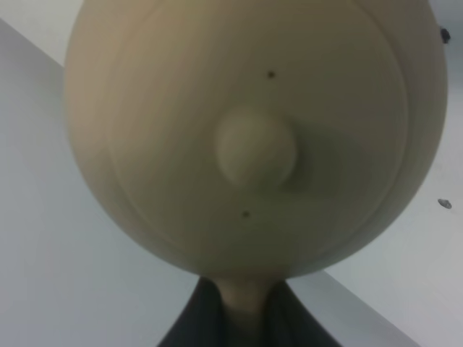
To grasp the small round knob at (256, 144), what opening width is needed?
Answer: 1.6 cm.
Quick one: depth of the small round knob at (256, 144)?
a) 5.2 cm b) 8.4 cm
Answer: b) 8.4 cm
